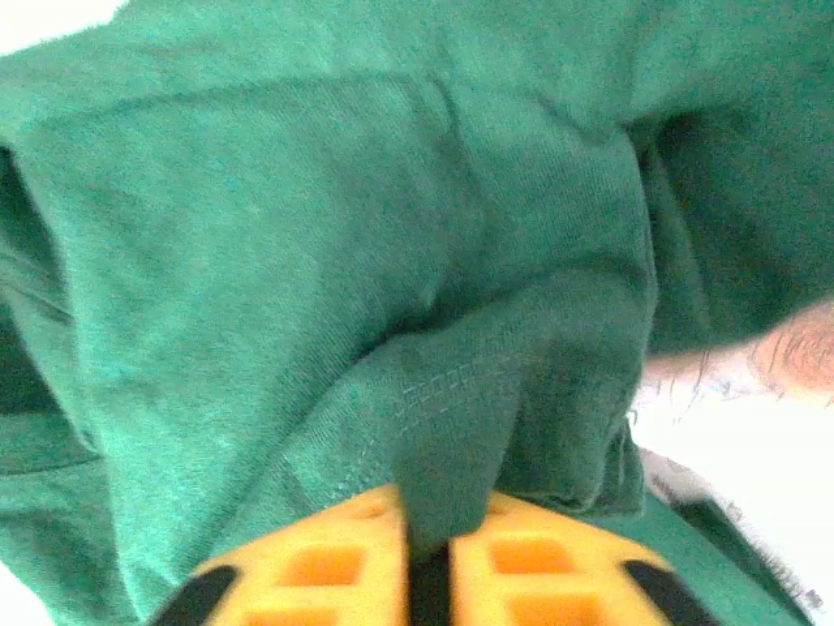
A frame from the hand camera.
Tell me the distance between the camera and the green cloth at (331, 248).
10.0 cm
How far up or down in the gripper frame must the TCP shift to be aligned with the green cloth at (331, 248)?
4.1 cm up
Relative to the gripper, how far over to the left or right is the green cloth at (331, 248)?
1.9 cm to the left
